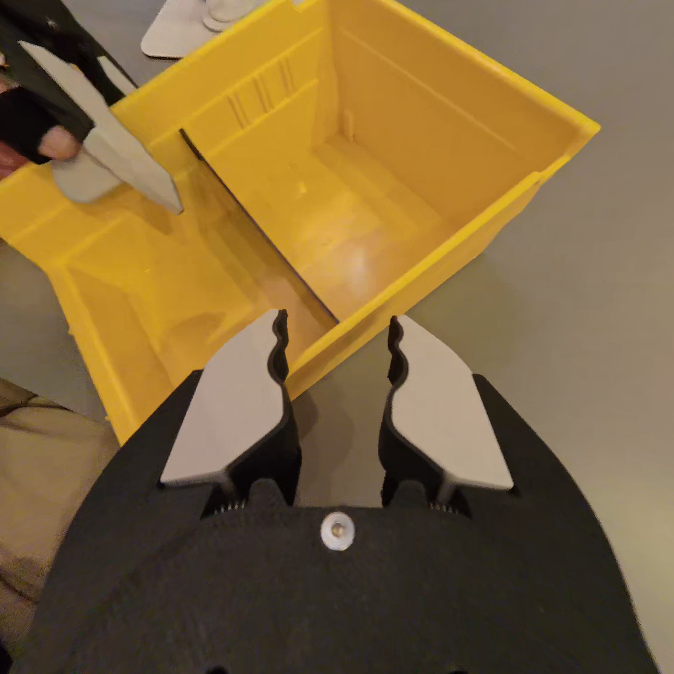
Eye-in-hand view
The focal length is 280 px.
> So how far away from us is point (509, 249) in this picture? Spell it out.
two hundred twenty-three millimetres
> Please verify whether the lens is less than 290 millimetres from point (192, 84).
yes
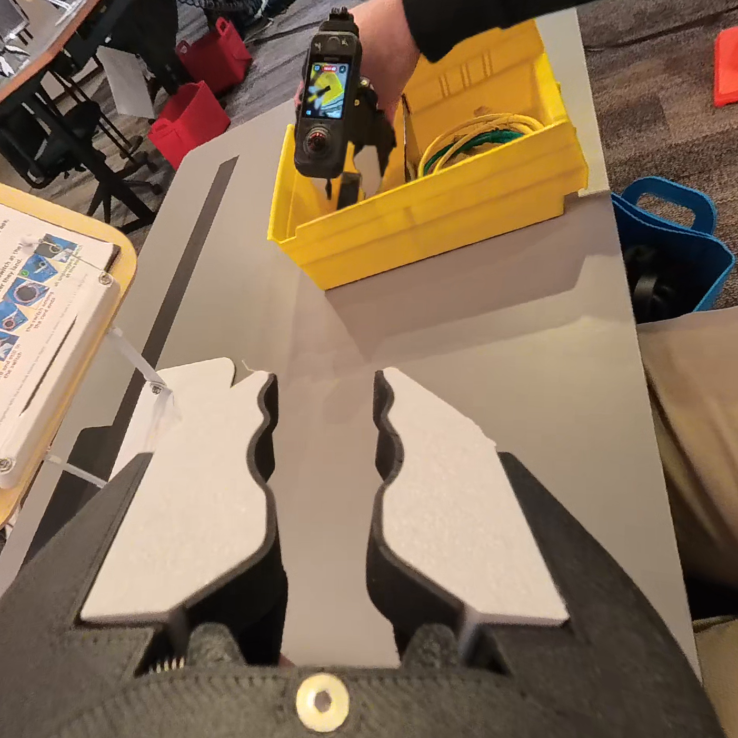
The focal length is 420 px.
> So how far away from us is point (478, 464) in this picture? Spell it out.
ninety-one millimetres
> Please verify whether the lens is less than 96 millimetres from point (77, 626).
yes
